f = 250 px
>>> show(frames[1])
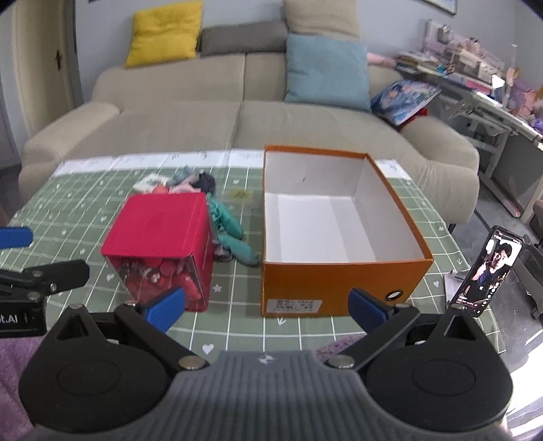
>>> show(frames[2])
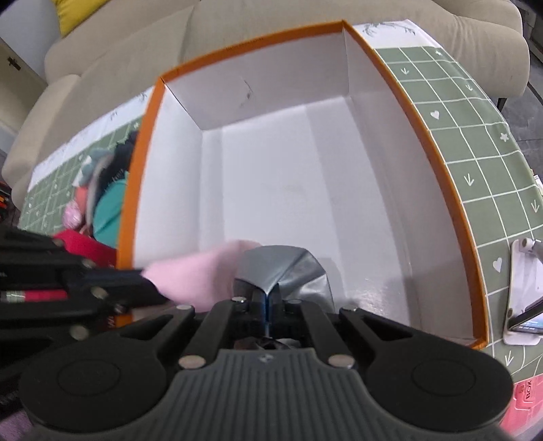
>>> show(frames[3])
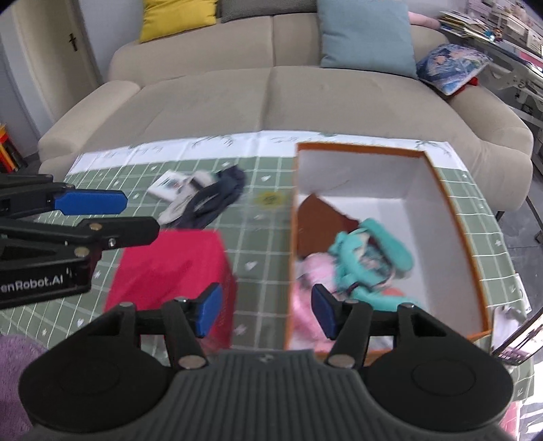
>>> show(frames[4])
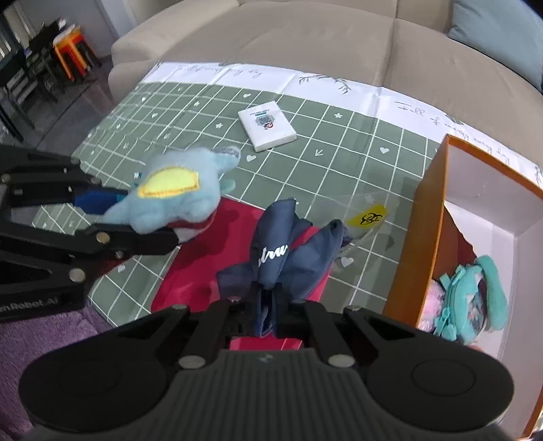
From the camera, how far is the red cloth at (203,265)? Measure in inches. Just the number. 7.4
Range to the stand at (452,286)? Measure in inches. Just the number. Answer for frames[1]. 14.1
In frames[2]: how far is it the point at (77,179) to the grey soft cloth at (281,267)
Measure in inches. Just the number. 18.9
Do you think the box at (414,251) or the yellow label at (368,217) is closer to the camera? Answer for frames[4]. box
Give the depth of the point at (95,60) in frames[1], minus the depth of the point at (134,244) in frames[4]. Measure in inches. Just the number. 40.3
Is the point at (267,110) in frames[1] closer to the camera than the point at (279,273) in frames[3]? No
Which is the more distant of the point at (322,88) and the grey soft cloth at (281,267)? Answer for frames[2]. point at (322,88)
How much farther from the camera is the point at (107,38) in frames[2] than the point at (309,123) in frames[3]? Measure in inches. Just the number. 4.6
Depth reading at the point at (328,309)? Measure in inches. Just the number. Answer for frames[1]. 12.4
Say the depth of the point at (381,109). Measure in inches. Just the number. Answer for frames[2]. 7.3
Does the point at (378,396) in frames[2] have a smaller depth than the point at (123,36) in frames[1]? Yes
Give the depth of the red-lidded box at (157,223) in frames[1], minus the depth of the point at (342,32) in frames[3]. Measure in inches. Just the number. -20.0
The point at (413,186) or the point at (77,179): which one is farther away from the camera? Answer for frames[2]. point at (77,179)
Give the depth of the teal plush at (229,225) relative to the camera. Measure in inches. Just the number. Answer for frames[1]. 17.1
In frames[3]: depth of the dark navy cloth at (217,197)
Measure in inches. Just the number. 17.3
